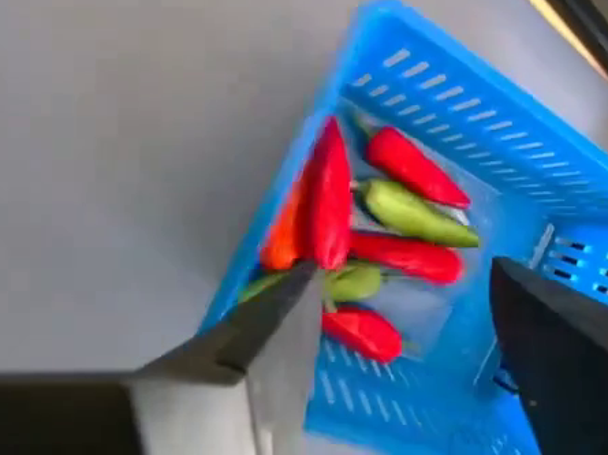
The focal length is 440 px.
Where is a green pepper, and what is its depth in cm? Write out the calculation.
Position in the image: (414, 212)
Opposite edges: (406, 235), (427, 202)
Size in pixels = √((427 − 406)² + (235 − 202)²) = 39 px
Real size ≈ 1.6 cm
Depth = focal length × real size / size in pixels = 440 × 1.6 / 39 = 18.1 cm
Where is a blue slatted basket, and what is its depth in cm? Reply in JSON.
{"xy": [543, 141], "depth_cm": 14.5}
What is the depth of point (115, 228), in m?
0.148
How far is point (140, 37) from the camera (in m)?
0.143
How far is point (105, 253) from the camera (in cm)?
14.8
